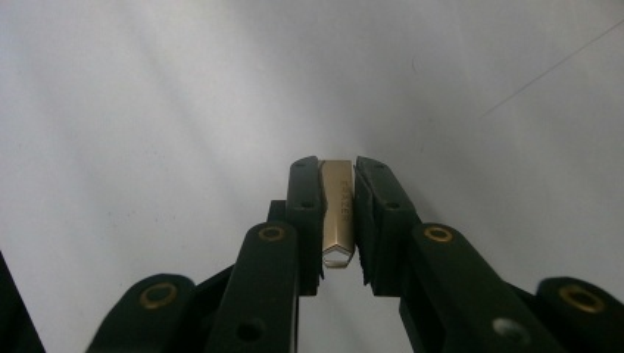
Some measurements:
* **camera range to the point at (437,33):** 14.3 cm.
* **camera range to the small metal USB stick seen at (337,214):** 9.2 cm.
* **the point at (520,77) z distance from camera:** 13.6 cm.
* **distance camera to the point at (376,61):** 14.3 cm.
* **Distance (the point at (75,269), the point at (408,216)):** 14.6 cm.
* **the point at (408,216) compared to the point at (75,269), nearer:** The point at (408,216).
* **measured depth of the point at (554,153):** 13.0 cm.
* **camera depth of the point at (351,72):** 14.4 cm.
